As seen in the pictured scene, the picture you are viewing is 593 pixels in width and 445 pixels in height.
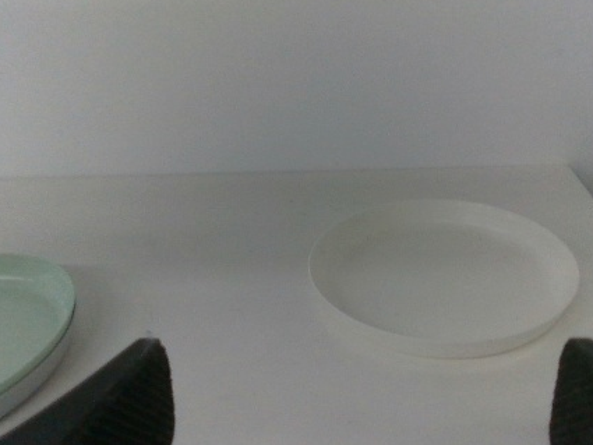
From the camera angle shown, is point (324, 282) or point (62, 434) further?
point (324, 282)

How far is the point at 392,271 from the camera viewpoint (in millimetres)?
465

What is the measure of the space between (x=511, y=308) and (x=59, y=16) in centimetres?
47.5

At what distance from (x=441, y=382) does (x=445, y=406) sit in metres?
0.019

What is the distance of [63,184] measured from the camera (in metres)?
0.654

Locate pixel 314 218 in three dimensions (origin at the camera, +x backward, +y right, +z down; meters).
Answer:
(-0.558, 0.016, -0.004)

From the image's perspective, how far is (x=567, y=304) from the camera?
1.304 feet

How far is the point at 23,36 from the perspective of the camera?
61.1 centimetres

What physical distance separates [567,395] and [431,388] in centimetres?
26.3

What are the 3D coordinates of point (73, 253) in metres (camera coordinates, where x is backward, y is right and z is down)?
(-0.529, -0.182, 0.025)

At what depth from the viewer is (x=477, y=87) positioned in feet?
1.961

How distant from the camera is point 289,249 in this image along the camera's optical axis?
0.514m

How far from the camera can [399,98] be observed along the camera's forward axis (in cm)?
60.9

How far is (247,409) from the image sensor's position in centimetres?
35.7

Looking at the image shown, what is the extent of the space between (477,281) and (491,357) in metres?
0.080

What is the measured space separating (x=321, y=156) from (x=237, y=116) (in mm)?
94

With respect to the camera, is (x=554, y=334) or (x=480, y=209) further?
(x=480, y=209)

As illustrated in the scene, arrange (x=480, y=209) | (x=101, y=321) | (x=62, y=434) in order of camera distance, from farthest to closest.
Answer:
(x=480, y=209)
(x=101, y=321)
(x=62, y=434)

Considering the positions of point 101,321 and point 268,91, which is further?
point 268,91

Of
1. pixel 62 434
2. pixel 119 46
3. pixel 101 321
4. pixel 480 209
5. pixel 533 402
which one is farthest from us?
pixel 119 46

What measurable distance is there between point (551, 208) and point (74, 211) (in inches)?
17.02

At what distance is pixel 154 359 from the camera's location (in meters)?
0.108

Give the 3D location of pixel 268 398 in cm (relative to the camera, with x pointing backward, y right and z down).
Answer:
(-36.4, -1.6, 10.1)
